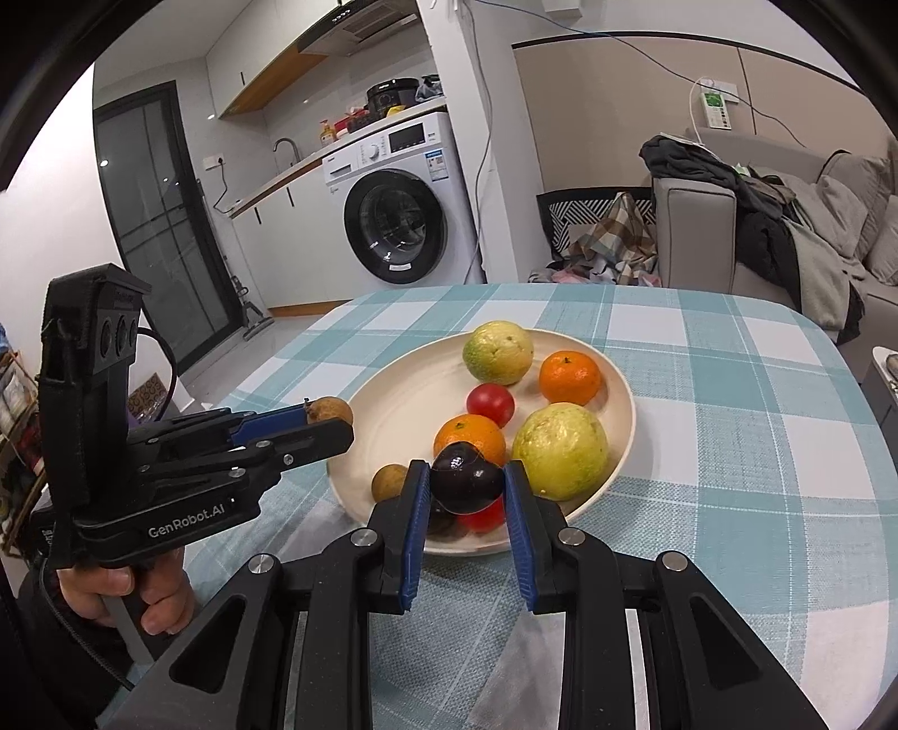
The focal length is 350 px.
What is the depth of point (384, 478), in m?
0.178
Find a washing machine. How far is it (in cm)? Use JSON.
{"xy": [397, 186], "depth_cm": 107.3}
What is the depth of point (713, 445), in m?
0.172
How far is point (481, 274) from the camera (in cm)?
125.8
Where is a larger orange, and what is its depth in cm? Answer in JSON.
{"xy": [568, 376], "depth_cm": 20.8}
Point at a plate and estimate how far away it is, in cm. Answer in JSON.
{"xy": [400, 409], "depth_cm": 26.6}
